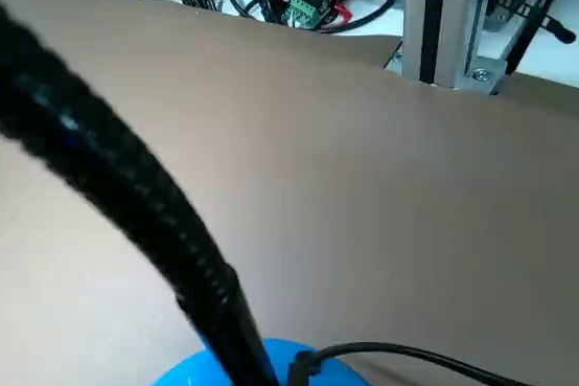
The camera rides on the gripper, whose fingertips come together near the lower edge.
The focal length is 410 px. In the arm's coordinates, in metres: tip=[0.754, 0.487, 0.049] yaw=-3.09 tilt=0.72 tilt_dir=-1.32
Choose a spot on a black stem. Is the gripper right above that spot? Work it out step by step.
Black stem: at (148, 184)
Where the gripper would land: (274, 381)
Error right in the picture ≈ 0.010 m (as if seen from straight overhead; perspective puts the point's pixel left of the landing spot)
Error up in the picture ≈ -0.005 m (as if seen from straight overhead; perspective puts the point's pixel above the landing spot)
Picture right, in the arm's axes = (cos(yaw), sin(yaw)) = (cos(-3.09), sin(-3.09)) = (-0.999, -0.052)
Picture up, in the arm's axes = (-sin(yaw), cos(yaw)) = (0.052, -0.999)
Move = error right * picture right + error up * picture up = 0.010 * (-0.999, -0.052) + (-0.005) * (0.052, -0.999) = (-0.010, 0.004) m
Target = tip + move = (0.754, 0.487) + (-0.010, 0.004) = (0.744, 0.491) m
Length of the move = sqrt((-0.010)^2 + 0.004^2) = 0.011 m
Lined up (within 0.02 m)? 0.011 < 0.02, so yes
